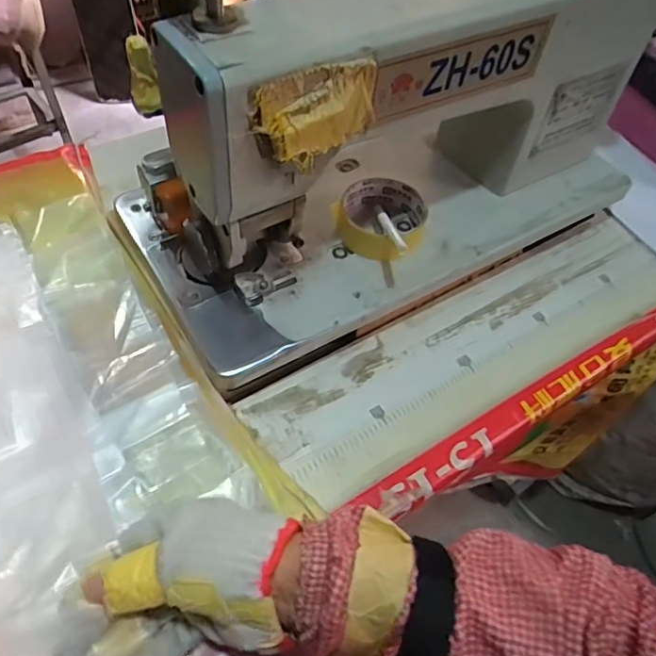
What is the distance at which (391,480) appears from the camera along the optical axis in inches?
17.31

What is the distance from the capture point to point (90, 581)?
290 mm

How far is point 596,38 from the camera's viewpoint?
1.577 ft

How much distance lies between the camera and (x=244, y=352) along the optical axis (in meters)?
0.45

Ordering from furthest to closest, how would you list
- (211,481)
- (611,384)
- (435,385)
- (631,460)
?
(631,460) → (611,384) → (435,385) → (211,481)

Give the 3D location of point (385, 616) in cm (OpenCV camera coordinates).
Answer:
(2.9, 14.6, 28.8)

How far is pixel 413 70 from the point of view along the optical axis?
0.39 meters

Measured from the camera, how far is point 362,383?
1.620ft

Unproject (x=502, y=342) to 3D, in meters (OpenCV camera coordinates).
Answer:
(0.167, 0.014, 0.544)

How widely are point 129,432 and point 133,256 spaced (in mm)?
180

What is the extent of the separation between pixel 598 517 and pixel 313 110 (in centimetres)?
121.5

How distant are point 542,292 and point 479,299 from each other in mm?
70

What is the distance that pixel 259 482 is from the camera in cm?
40.3

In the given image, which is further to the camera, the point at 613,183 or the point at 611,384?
the point at 611,384

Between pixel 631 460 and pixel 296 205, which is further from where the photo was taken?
pixel 631 460

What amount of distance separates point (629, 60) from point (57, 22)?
1977 millimetres

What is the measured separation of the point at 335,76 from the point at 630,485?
3.641 feet

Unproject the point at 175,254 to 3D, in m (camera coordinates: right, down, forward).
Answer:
(-0.139, -0.068, 0.499)

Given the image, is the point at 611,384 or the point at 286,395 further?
the point at 611,384

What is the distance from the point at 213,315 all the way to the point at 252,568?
23.3 cm

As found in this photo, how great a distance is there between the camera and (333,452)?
451mm

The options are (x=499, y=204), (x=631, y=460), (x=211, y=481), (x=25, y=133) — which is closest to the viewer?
(x=211, y=481)

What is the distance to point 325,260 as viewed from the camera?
505mm
